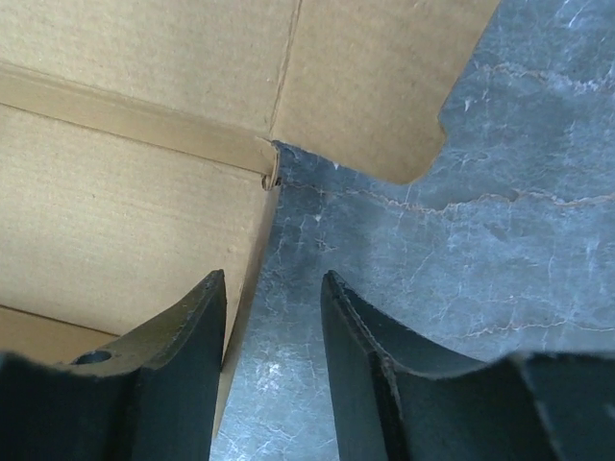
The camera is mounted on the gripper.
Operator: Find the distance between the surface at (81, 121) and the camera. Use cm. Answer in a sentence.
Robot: From the lens, the surface at (81, 121) is about 16.2 centimeters away.
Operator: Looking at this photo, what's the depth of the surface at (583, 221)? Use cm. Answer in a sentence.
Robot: In this image, the depth of the surface at (583, 221) is roughly 18.2 centimeters.
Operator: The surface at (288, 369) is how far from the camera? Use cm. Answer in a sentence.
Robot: The z-distance from the camera to the surface at (288, 369) is 18.9 centimeters.
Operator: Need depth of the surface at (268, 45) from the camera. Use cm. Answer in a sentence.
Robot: Measured from the camera, the surface at (268, 45) is 15.6 centimeters away.
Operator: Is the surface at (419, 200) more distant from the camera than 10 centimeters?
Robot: yes
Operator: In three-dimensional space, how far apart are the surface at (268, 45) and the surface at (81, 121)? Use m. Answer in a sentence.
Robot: As the crow flies, the surface at (268, 45) to the surface at (81, 121) is 0.082 meters.
